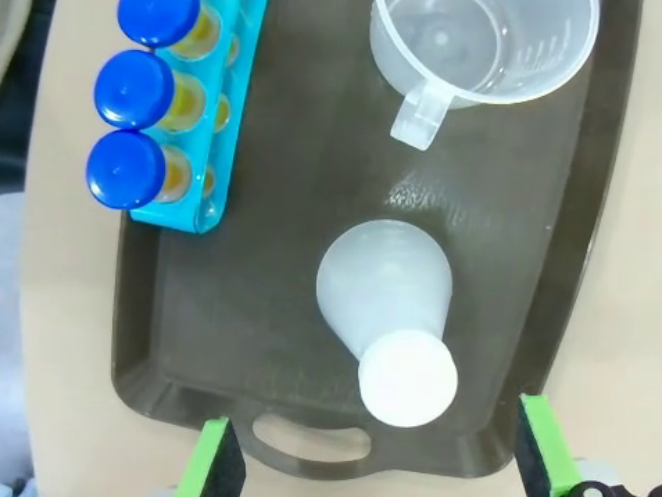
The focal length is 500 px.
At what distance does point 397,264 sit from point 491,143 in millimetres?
111

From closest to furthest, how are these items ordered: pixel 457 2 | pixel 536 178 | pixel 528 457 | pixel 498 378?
pixel 528 457
pixel 457 2
pixel 536 178
pixel 498 378

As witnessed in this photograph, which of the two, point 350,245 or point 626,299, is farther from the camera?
point 626,299

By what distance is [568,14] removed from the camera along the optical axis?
0.637 feet

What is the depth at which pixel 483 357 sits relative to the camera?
33.2 cm

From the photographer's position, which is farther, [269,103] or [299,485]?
[299,485]

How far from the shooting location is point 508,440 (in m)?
0.323

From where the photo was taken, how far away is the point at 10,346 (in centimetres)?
133.5

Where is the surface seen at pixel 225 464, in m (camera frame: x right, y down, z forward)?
(-0.027, 0.055, 0.120)

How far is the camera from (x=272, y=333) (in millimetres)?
332

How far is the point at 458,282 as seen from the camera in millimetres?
320

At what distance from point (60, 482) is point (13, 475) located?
5.054 feet

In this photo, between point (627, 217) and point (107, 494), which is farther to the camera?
point (107, 494)

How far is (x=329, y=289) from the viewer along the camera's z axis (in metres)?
0.286

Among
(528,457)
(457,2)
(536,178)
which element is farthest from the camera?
(536,178)

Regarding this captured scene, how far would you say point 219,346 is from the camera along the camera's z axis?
1.099ft

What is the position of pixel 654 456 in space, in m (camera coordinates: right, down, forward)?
(0.288, 0.179, 0.356)

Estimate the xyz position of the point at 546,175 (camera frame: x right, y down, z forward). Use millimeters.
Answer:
(138, -48, 303)

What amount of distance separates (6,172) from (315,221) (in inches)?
12.66

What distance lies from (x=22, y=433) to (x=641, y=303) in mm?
1770

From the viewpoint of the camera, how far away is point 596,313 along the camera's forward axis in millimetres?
328

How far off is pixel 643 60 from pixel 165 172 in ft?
1.031
